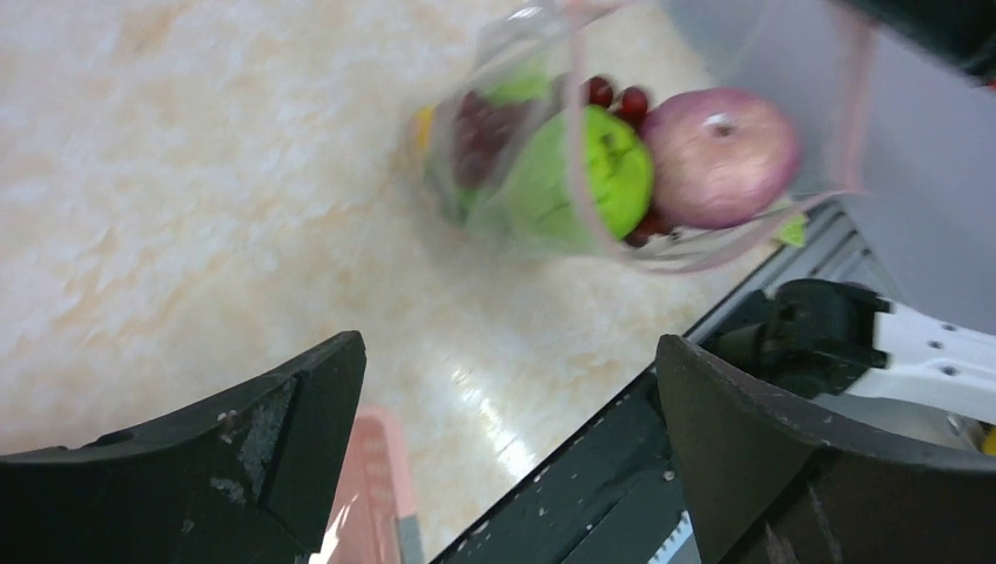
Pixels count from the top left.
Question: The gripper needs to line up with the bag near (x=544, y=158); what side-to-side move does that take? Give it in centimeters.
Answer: right 1.6

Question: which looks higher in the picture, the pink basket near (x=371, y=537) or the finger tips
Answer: the finger tips

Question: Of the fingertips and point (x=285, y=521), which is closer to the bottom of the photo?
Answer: point (x=285, y=521)

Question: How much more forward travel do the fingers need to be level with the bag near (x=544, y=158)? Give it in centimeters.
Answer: 10.4

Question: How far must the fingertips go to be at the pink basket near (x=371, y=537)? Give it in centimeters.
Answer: 26.2

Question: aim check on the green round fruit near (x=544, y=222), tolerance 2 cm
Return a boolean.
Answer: false

